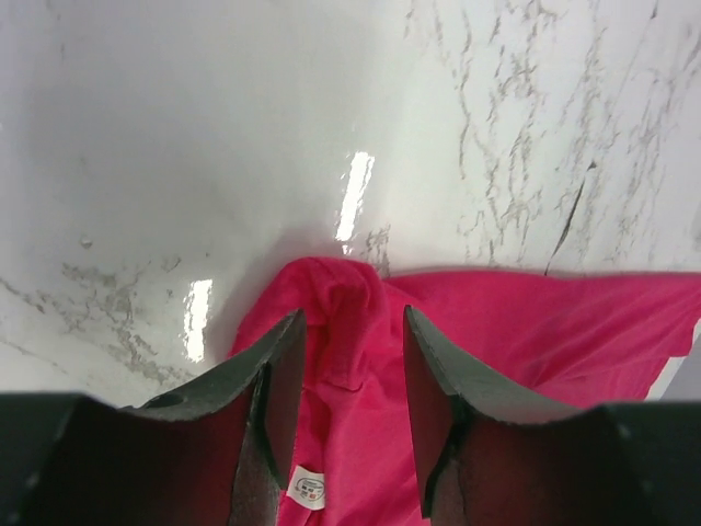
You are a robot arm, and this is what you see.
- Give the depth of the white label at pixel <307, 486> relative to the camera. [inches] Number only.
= 8.5
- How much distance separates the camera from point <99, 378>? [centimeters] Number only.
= 14.6
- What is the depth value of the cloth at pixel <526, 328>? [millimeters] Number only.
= 289
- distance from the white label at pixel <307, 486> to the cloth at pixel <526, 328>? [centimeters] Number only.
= 17.2
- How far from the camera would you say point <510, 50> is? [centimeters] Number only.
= 18.6
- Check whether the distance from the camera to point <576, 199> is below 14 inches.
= yes
